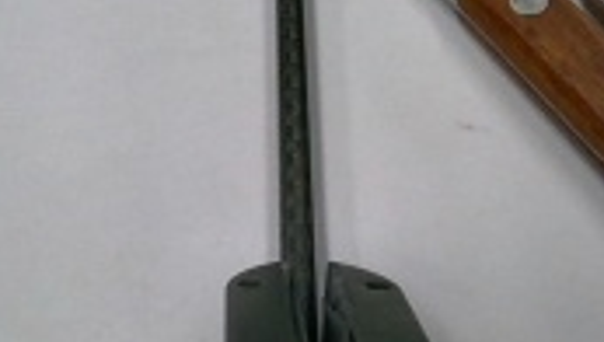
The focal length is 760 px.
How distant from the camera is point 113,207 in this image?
123mm

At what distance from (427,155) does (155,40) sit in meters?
0.053

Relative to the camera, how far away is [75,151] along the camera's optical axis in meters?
0.129

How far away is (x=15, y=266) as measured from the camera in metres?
0.119

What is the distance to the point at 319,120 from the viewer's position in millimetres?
131

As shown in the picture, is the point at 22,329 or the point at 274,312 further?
the point at 22,329

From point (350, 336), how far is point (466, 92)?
0.065 metres

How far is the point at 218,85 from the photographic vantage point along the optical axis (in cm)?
13.5

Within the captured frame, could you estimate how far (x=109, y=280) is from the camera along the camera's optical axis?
4.61 inches

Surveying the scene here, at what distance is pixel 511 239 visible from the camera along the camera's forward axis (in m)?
0.120

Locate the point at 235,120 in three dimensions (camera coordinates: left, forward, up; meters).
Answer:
(0.012, 0.131, 0.008)

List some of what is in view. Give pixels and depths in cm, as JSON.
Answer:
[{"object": "thin black rod", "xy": [295, 61], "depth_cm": 13.5}]

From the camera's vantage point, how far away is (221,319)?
0.372ft

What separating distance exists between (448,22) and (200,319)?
0.068 metres

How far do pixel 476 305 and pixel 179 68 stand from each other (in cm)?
6.5

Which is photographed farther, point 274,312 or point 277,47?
point 277,47

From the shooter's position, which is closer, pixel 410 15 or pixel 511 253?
pixel 511 253

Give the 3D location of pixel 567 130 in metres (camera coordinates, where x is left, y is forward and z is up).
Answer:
(-0.042, 0.129, 0.006)
